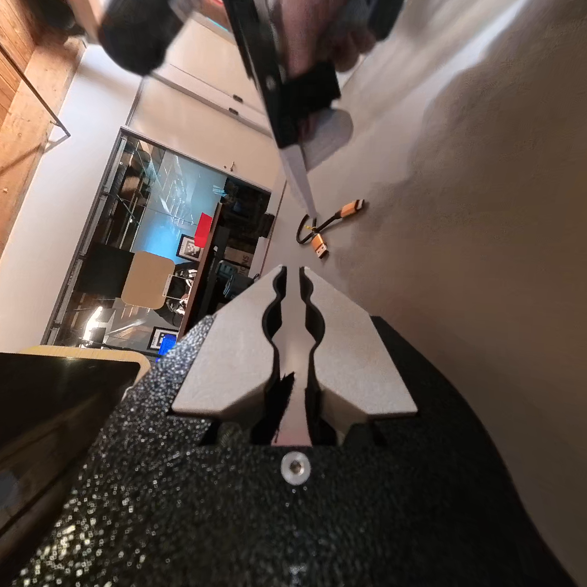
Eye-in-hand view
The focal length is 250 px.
camera range to pixel 449,261: 129 mm
camera range to pixel 73,269: 3275 mm
camera range to pixel 236,74: 4070 mm
camera range to pixel 541,118: 107 mm
camera range to pixel 565,546: 69 mm
camera range to pixel 16,53: 2861 mm
pixel 164,5 distance from pixel 565,546: 298 mm
lens-to-pixel 164,5 distance: 151 mm
